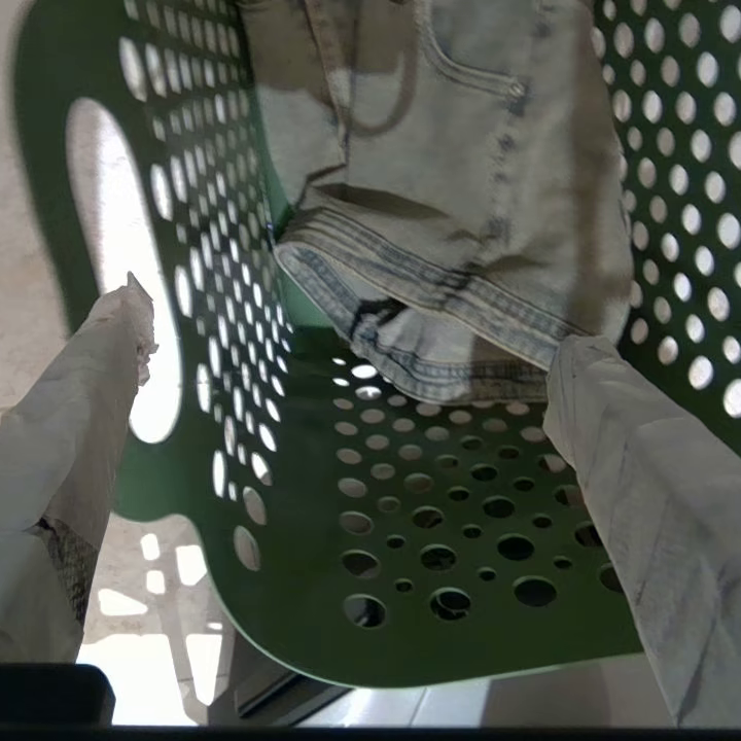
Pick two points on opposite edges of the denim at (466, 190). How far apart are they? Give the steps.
Physical size ≈ 20.3 cm
Edges: (294, 212), (618, 172)
Apparent size = √((618 - 294)² + (212 - 172)²) = 326 px
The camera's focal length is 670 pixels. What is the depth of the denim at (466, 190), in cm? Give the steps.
Depth = focal length × physical size / apparent size = 670 × 20.3 / 326 = 41.7 cm
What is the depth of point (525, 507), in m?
0.35
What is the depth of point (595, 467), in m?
0.11
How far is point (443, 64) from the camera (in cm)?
41.1
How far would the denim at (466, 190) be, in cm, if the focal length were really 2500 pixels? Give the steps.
Depth = focal length × physical size / apparent size = 2500 × 20.3 / 326 = 155.7 cm
